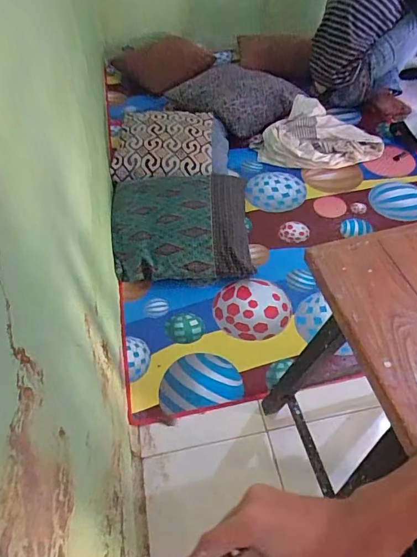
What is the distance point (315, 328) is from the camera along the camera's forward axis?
113.1 cm

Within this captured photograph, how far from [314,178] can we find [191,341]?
79.0 cm

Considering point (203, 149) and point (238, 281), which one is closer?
point (238, 281)

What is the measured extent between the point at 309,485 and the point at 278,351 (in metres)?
0.316

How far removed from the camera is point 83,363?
0.675 m

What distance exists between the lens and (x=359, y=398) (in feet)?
3.319

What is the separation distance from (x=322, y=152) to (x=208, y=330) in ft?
2.735

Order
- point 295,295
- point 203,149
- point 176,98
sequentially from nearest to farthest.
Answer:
point 295,295 < point 203,149 < point 176,98

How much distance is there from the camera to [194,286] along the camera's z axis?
4.066ft

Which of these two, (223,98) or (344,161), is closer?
(344,161)

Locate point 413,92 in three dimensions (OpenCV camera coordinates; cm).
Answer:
(91.2, -82.6, 187.2)

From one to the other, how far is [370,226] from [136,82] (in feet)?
4.427

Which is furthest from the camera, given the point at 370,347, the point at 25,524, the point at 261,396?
the point at 261,396

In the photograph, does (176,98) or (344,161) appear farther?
(176,98)

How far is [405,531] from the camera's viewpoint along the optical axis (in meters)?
0.289

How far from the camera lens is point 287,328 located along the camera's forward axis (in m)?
1.147

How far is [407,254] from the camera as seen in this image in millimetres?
602

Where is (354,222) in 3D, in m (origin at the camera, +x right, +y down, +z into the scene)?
(0.489, -0.188, 1.405)

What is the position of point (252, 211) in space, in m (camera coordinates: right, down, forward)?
(0.152, -0.233, 1.457)

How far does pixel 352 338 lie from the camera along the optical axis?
0.525m

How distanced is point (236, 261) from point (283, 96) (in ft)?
2.950

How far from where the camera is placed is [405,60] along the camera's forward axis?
171.1 centimetres

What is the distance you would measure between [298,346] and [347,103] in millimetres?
1125
